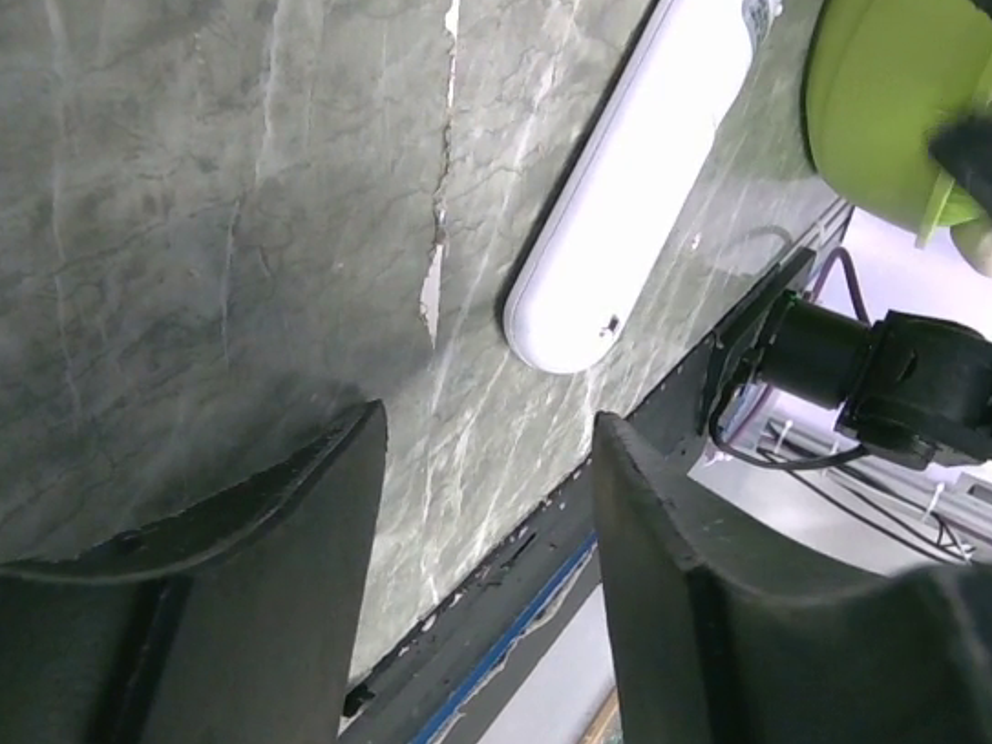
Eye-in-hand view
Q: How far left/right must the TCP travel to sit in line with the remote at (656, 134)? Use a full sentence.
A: Compared with the fingertips, the remote at (656, 134) sits off to the side by 4.0cm right.
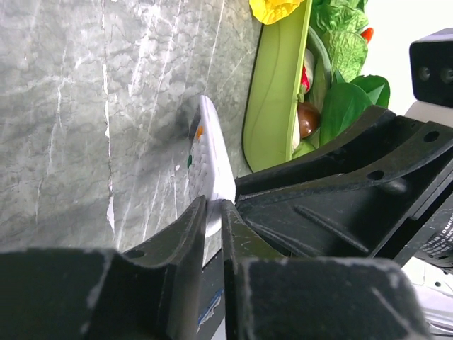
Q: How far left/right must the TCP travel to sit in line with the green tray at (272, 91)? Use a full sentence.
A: Compared with the fingertips, the green tray at (272, 91) sits off to the side by 7.1cm right.
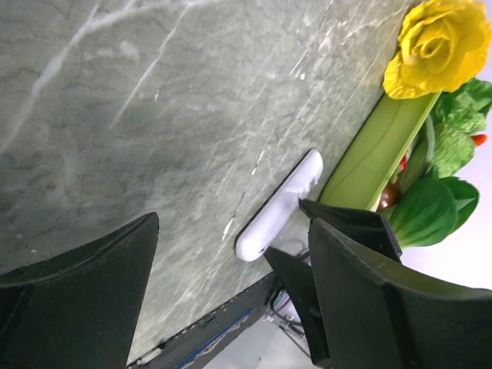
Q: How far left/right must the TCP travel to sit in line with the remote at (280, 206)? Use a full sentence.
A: Compared with the fingertips, the remote at (280, 206) sits off to the side by 4.1cm right.
